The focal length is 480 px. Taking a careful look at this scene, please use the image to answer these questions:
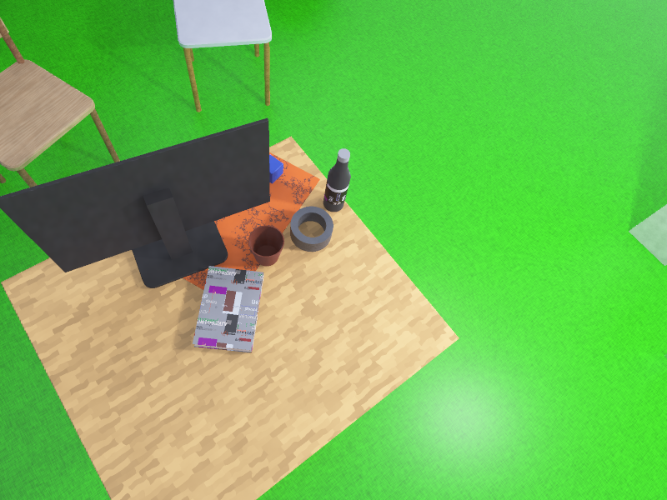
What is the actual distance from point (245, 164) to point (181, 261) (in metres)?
0.336

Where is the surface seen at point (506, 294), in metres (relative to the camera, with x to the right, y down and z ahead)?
(0.851, 0.219, 2.341)

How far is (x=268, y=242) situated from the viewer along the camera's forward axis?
126.2 centimetres

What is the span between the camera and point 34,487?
177.1cm

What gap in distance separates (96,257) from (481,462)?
5.591ft

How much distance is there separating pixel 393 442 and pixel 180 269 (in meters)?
1.254

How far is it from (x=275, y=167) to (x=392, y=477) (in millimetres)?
1356

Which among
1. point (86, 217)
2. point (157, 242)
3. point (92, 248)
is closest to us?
point (86, 217)

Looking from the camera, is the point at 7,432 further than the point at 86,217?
Yes

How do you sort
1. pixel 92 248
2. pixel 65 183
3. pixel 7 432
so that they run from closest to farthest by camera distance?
pixel 65 183 < pixel 92 248 < pixel 7 432

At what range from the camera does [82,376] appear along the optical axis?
1086 mm

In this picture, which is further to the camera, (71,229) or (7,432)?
(7,432)

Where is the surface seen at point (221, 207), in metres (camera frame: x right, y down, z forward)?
(-0.274, -0.103, 1.163)

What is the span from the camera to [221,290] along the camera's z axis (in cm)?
118.2

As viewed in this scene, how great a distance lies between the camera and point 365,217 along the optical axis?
2.439 metres

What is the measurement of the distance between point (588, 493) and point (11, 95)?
114.56 inches

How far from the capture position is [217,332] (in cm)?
113.6

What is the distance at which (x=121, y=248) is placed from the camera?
111.9 cm

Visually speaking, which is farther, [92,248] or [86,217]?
[92,248]

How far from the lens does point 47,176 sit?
7.669ft

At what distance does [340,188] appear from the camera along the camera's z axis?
124.1 centimetres

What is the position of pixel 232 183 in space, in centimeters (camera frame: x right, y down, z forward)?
(-23.3, -15.3, 109.5)

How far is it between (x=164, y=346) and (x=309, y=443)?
0.411 meters
